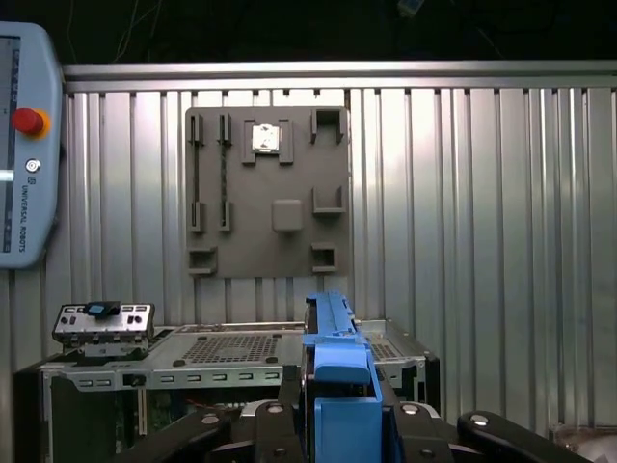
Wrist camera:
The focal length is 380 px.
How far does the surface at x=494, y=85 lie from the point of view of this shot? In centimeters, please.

Roughly 49.7 centimeters.

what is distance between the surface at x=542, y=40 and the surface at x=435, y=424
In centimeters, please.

Roughly 164.4 centimeters.

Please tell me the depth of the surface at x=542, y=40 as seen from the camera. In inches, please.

Roughly 52.6 inches.

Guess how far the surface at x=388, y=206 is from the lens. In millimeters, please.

Roughly 495 millimeters.

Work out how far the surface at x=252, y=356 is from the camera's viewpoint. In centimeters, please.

Roughly 34.9 centimeters.

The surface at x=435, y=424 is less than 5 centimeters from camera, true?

Nope.

